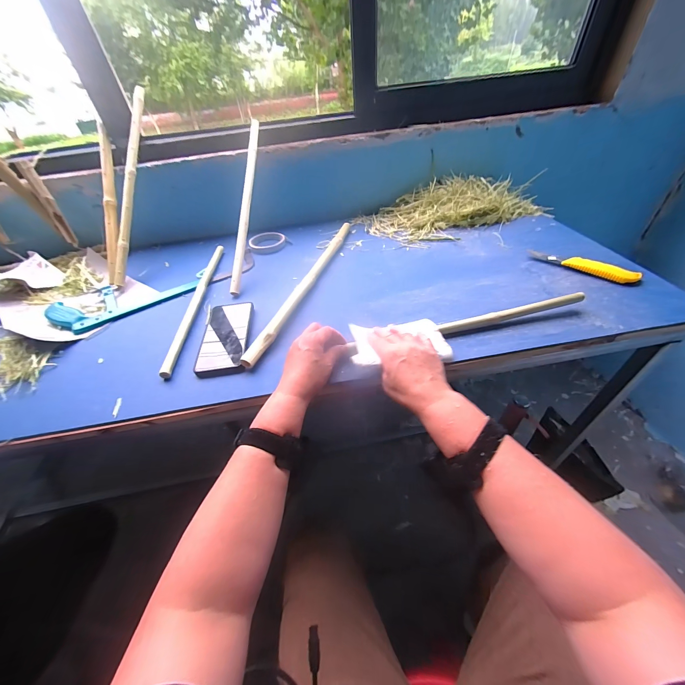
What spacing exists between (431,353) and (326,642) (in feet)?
1.529

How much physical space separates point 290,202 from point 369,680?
95.7 cm

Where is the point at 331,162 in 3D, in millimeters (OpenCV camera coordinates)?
(-30, -465, 760)

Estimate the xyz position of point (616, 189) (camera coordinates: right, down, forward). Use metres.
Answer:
(0.879, -0.489, 0.941)

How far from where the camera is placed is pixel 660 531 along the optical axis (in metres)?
1.004

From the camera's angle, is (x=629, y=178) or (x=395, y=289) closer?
(x=395, y=289)

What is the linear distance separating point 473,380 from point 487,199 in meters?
0.912

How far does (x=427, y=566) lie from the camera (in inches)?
37.61

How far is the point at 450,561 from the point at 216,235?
1221 mm

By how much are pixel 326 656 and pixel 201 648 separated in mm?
336

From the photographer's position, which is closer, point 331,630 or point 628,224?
point 331,630

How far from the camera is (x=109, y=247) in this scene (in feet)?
2.147

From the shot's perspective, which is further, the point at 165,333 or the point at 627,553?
the point at 165,333

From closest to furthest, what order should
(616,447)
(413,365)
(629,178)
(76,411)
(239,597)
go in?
1. (239,597)
2. (413,365)
3. (76,411)
4. (629,178)
5. (616,447)

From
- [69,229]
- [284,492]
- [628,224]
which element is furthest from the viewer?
[628,224]

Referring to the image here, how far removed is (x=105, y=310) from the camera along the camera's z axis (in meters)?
0.601

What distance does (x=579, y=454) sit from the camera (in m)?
0.954

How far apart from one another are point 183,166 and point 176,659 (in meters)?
0.891

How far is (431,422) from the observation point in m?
0.337

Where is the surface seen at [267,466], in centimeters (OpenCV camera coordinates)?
(-8.1, 13.3, 31.6)

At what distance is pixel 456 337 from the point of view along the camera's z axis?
0.474 metres

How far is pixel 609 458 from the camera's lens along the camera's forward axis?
1182 mm

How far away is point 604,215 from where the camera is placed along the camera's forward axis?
3.252 ft
